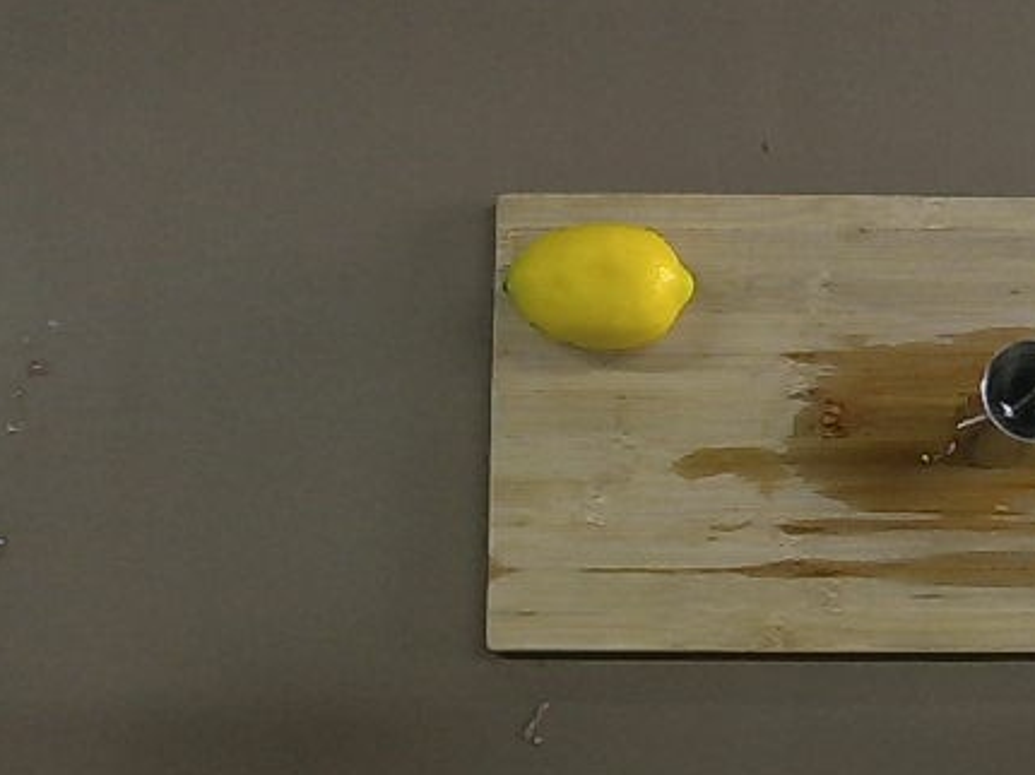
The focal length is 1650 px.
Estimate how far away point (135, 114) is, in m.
0.897
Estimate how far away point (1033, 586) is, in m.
0.856
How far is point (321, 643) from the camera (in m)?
0.860
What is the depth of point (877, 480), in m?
0.861
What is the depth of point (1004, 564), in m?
0.858
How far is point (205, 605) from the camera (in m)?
0.863
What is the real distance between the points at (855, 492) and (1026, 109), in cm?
23.7
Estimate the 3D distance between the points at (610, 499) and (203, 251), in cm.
26.2
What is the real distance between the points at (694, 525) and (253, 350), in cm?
25.8
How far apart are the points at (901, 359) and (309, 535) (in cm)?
32.7
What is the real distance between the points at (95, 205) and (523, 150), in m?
0.233
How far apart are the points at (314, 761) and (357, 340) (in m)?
0.224
